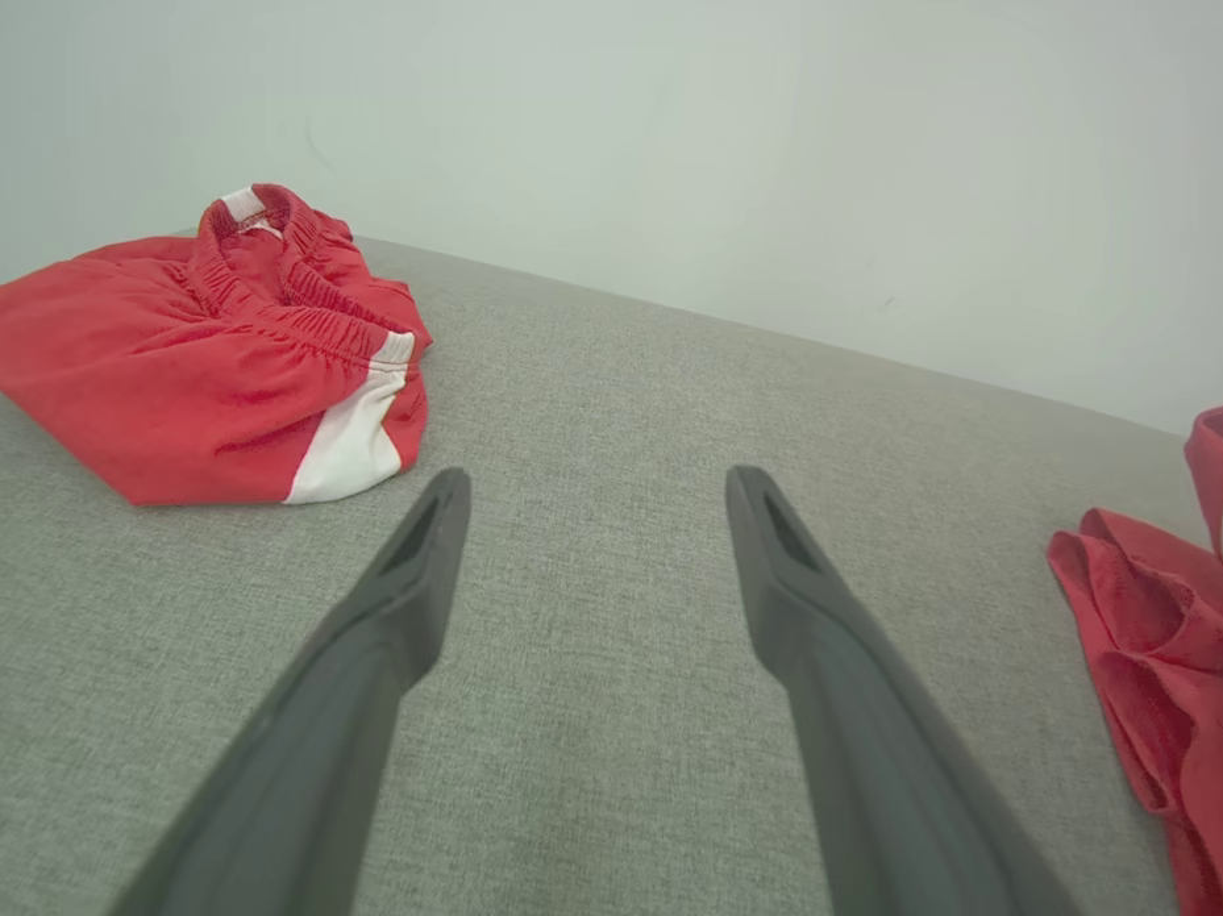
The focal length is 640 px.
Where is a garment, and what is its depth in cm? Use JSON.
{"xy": [206, 354], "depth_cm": 22.0}
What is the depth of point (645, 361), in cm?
36.1
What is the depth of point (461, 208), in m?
0.613
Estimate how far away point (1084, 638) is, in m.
0.247
